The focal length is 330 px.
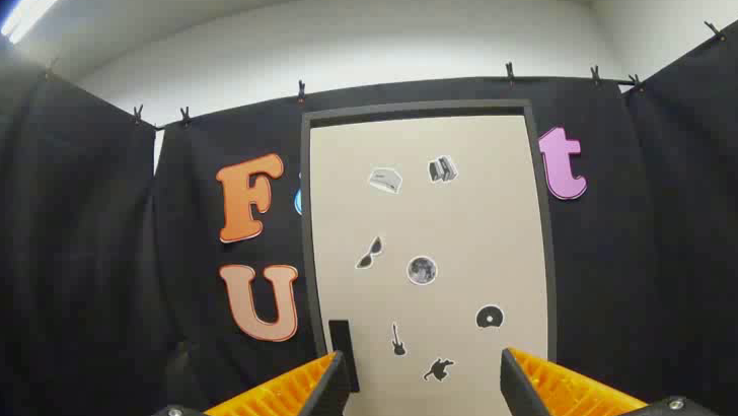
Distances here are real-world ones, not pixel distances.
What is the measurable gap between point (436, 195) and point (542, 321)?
0.893ft

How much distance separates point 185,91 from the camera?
1.66 m

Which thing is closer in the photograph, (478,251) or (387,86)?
(478,251)

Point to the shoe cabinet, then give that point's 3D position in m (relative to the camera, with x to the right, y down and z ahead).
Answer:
(430,285), at (0.084, 0.126, 0.451)

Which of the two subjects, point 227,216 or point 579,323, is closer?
point 579,323

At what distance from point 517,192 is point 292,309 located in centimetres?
79.2

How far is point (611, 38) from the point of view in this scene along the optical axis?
1.41 meters

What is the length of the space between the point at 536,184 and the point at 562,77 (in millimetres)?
912

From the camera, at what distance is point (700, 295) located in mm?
624

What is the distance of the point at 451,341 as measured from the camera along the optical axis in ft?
1.43

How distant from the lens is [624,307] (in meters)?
0.83

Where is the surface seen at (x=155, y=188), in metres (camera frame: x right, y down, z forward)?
(-0.854, -0.094, 1.118)

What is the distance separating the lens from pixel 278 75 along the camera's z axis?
159.5cm

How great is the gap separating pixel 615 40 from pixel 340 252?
218.6 cm

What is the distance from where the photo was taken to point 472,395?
418 mm

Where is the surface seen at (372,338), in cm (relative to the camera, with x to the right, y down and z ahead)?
(-0.1, 21.7, 45.1)

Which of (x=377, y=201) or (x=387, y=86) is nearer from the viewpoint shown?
(x=377, y=201)

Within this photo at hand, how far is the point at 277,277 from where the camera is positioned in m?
0.99
